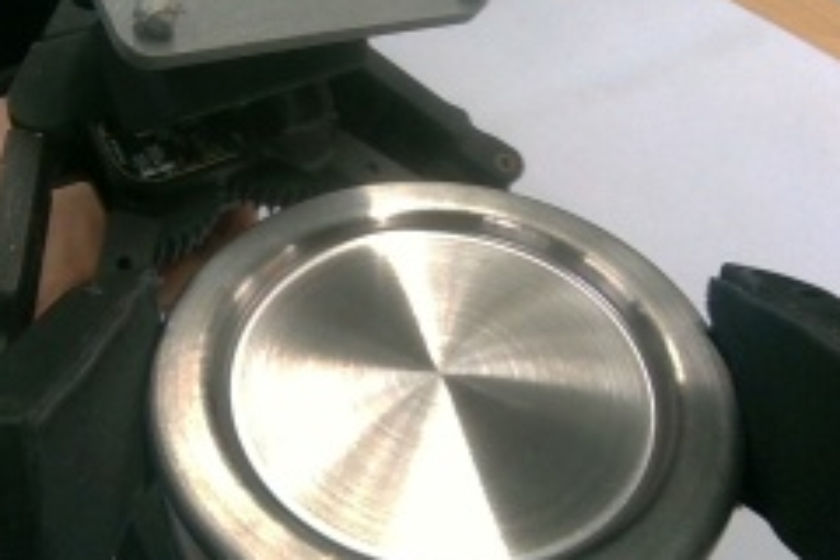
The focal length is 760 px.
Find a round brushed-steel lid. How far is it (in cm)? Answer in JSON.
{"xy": [446, 439], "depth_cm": 8.0}
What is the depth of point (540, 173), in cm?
38.7
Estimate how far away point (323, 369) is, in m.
0.086
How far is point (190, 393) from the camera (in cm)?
8.2
